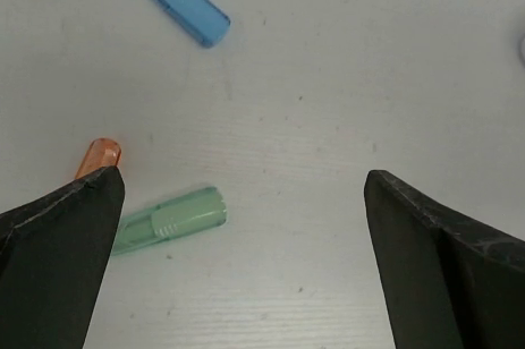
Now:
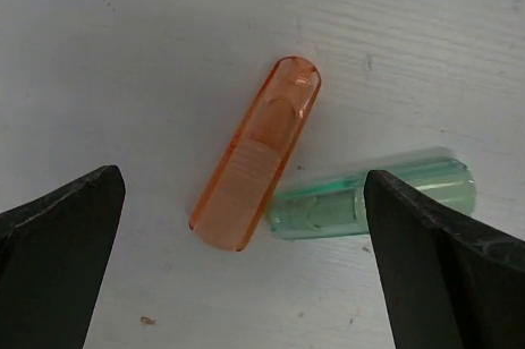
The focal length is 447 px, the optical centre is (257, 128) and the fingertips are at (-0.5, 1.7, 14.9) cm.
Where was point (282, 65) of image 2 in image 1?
[95, 143]
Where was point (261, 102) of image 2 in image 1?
[84, 167]
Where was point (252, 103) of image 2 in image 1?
[79, 168]
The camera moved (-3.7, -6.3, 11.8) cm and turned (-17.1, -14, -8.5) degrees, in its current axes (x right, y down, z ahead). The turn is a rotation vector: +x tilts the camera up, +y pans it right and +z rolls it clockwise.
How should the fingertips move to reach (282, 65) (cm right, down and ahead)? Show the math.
In image 1: (95, 143)
Lens distortion: small
Without the rotation = (95, 143) rotated by (17.1, 14, 8.5) degrees = (216, -7)
Shift in y = -7 − 65 = -72 px
Pixels from centre = -7 − 128 = -135 px
Depth = (focal length × move down − pixels from centre × move ahead) / shift = (447 × (-6.3) − (-135) × 11.8) / (-72) = (-2816.1 − (-1593)) / (-72) = -1223.1 / (-72) = 17.0 cm
Right of the camera = (x − centre x) × depth / focal length = (282 − 257) × 17.0 / 447 = 1.0 cm
Down from the camera = (y − centre y) × depth / focal length = (65 − 128) × 17.0 / 447 = -2.4 cm
From the fingertips = (right, down, depth) − fingertips = (1.0, -2.4, 17.0) − (-0.5, 1.7, 14.9) = (1.5, -4.1, 2.1) cm
Is that point where the fingertips would close? no
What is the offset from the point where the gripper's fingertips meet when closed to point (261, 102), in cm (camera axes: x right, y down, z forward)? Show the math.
In image 1: (84, 167)
Lens distortion: small
Without the rotation = (84, 167) rotated by (17.1, 14, 8.5) degrees = (205, 16)
Shift in y = 16 − 102 = -86 px
Pixels from centre = 16 − 128 = -112 px
Depth = (focal length × move down − pixels from centre × move ahead) / shift = (447 × (-6.3) − (-112) × 11.8) / (-86) = (-2816.1 − (-1321.6)) / (-86) = -1494.5 / (-86) = 17.4 cm
Right of the camera = (x − centre x) × depth / focal length = (261 − 257) × 17.4 / 447 = 0.2 cm
Down from the camera = (y − centre y) × depth / focal length = (102 − 128) × 17.4 / 447 = -1.0 cm
From the fingertips = (right, down, depth) − fingertips = (0.2, -1.0, 17.4) − (-0.5, 1.7, 14.9) = (0.7, -2.7, 2.5) cm
Is that point where the fingertips would close? no
